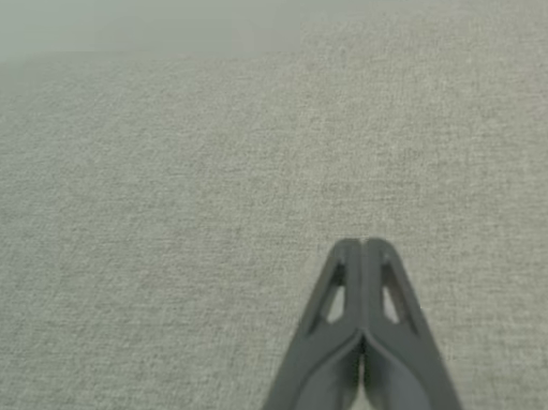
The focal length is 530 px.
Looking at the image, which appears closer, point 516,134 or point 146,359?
point 146,359

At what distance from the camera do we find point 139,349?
18.3 cm

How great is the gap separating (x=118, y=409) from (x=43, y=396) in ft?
0.098

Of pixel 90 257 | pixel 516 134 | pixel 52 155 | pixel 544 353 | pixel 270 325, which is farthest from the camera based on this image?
pixel 52 155

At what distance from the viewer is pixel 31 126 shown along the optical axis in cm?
34.8

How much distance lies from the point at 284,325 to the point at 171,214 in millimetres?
85

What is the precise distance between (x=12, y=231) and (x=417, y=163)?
0.185 meters

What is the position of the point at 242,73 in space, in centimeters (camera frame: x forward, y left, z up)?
(32.3, 1.7, 7.8)

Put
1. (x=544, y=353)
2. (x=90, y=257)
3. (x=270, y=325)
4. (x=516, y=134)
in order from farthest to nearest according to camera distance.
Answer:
1. (x=90, y=257)
2. (x=516, y=134)
3. (x=270, y=325)
4. (x=544, y=353)

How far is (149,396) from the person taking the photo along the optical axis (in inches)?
6.62

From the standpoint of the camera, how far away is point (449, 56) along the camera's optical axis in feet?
0.879

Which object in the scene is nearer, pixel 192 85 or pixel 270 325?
pixel 270 325

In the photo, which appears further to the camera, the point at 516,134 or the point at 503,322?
the point at 516,134

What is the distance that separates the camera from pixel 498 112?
0.217m

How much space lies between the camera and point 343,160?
0.223 m

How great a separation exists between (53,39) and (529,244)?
838 millimetres

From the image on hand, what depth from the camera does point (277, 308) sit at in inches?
6.88

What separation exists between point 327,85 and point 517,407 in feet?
0.639

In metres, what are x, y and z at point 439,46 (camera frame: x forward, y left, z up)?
(0.282, -0.090, 0.088)

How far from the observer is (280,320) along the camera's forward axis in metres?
0.171

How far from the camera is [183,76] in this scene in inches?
13.50

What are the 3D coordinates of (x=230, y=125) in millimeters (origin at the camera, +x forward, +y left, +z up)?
(273, 21, 40)

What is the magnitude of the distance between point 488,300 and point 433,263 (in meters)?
0.023
